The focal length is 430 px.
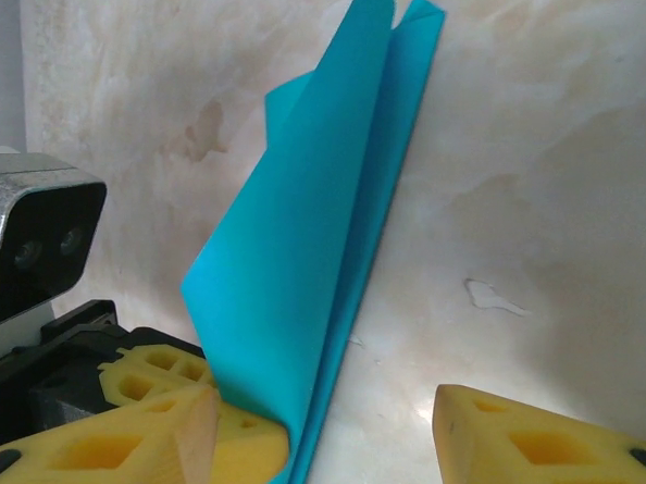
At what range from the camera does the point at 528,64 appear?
0.10 meters

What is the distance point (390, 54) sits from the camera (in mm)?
125

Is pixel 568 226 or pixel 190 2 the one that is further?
pixel 190 2

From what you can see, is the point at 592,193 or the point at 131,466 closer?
the point at 131,466

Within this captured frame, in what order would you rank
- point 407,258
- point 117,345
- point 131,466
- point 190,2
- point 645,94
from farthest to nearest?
point 190,2 > point 117,345 > point 407,258 > point 645,94 > point 131,466

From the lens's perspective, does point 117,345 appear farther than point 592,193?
Yes

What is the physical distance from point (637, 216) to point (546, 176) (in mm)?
20

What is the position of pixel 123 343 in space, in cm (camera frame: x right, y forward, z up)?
(-7.3, 15.4, -3.7)

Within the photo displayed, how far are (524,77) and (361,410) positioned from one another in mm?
110

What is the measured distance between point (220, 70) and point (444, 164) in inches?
5.18

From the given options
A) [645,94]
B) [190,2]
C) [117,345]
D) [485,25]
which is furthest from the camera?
[190,2]

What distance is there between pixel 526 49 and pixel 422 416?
4.00 inches

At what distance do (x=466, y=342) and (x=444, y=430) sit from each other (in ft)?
0.11

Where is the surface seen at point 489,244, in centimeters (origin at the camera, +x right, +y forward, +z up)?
(4.2, 10.9, -0.1)

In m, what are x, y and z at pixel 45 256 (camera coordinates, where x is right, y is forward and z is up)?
(-0.086, 0.131, -0.004)

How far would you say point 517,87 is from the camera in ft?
0.33

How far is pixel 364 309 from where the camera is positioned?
0.460 ft

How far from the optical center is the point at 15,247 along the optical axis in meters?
0.12

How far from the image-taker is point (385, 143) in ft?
0.42

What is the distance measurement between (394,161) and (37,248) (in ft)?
0.36

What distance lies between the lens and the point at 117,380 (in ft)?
0.44

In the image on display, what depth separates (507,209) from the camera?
10.5 cm

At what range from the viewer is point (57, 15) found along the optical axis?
431 mm
